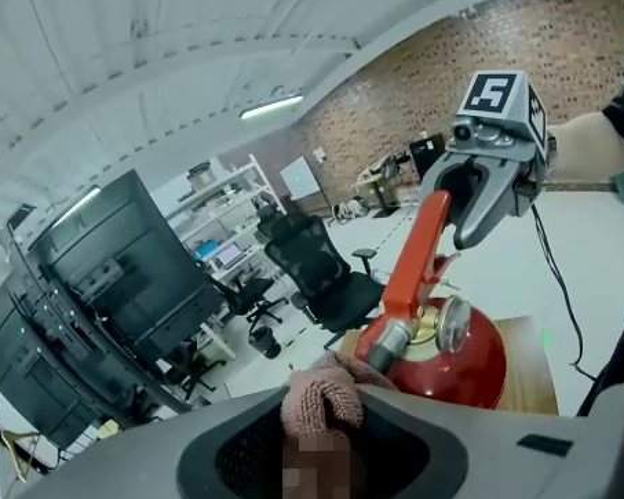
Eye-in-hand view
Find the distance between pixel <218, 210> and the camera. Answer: 306.2 centimetres.
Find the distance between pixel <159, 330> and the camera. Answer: 68.7 centimetres.
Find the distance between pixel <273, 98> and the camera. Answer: 354.3 centimetres.
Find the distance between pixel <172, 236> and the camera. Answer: 77.4 centimetres.
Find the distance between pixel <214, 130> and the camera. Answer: 324.1 centimetres.
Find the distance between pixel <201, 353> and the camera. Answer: 223.1 centimetres.
